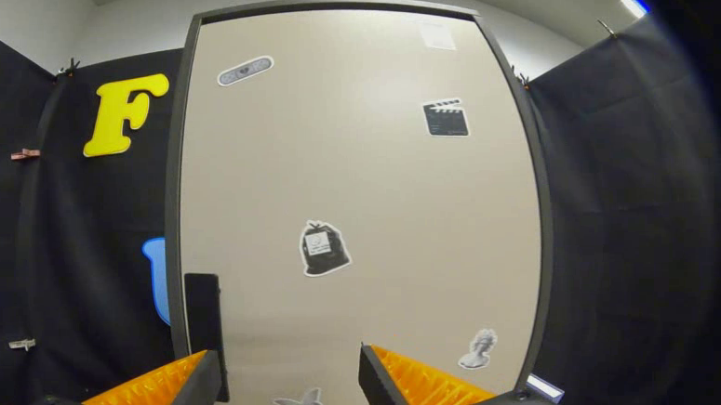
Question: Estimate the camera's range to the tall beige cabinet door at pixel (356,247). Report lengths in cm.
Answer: It's roughly 25.9 centimeters from the lens.

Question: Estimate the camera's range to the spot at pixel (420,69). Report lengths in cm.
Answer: It's roughly 29.2 centimeters from the lens.

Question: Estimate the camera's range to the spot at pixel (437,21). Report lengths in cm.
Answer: It's roughly 30.7 centimeters from the lens.

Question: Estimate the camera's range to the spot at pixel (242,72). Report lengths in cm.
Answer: It's roughly 27.7 centimeters from the lens.

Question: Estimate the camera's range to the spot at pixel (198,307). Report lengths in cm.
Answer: It's roughly 21.6 centimeters from the lens.

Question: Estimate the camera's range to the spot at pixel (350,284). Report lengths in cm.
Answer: It's roughly 25.4 centimeters from the lens.

